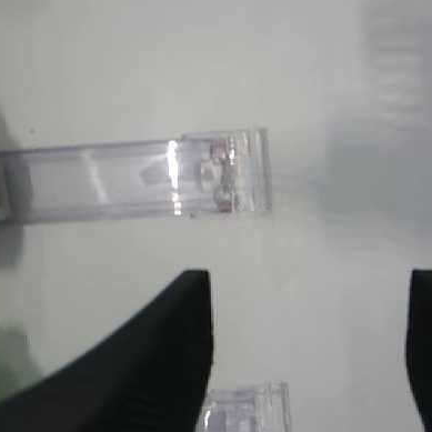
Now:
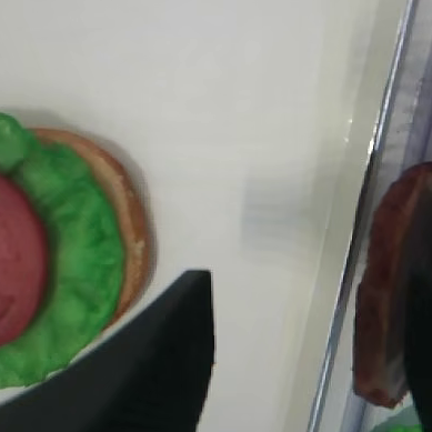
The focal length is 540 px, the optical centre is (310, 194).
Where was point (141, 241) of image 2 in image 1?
out of view
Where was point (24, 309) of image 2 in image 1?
out of view
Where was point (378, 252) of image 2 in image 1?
moved
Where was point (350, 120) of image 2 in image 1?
out of view
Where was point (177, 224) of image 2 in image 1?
out of view
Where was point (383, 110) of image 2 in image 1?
out of view
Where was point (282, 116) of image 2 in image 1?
out of view
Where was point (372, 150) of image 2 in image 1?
out of view
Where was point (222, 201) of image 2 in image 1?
out of view
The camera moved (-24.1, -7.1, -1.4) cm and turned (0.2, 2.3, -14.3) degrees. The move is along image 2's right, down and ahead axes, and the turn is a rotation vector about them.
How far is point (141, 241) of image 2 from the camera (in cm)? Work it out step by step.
In image 1: out of view, so can't triangulate
Estimated depth ≈ 24.0 cm
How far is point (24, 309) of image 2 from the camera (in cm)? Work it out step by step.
In image 1: out of view, so can't triangulate
Estimated depth ≈ 22.9 cm
